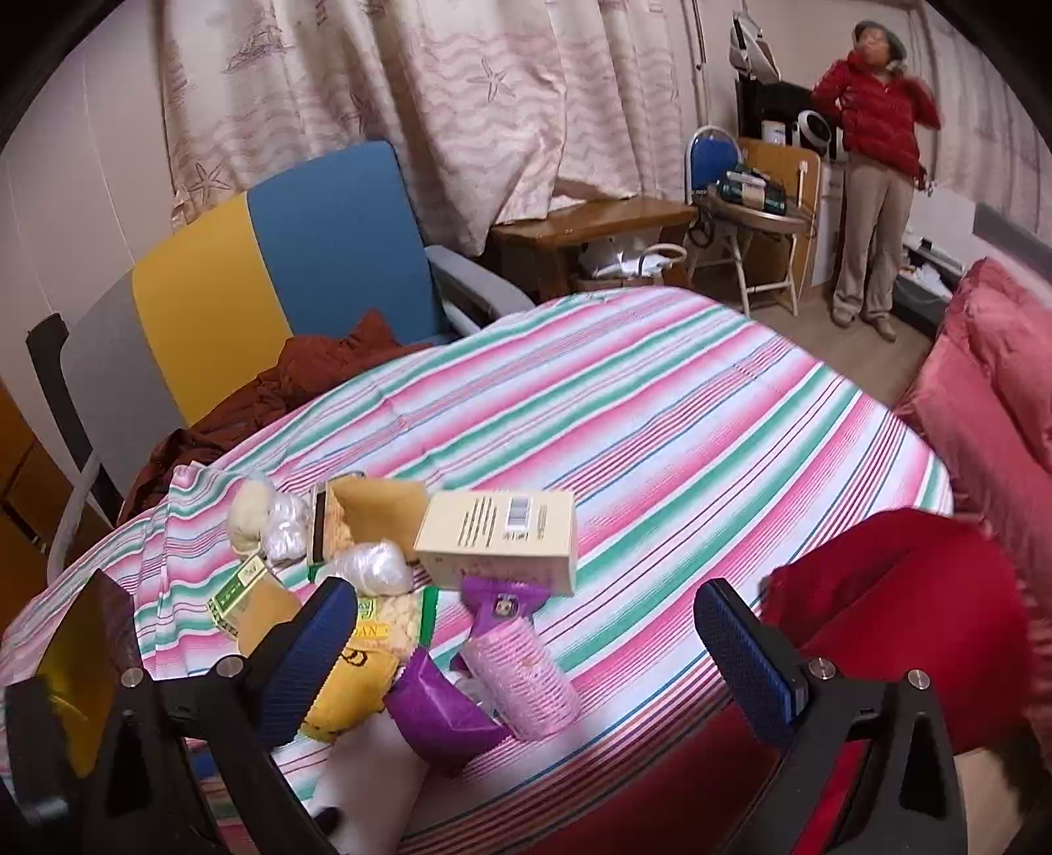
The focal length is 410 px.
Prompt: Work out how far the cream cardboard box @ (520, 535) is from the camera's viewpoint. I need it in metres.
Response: 0.242

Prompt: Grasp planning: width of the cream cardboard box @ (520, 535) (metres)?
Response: 0.056

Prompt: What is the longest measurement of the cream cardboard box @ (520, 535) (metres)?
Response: 0.100

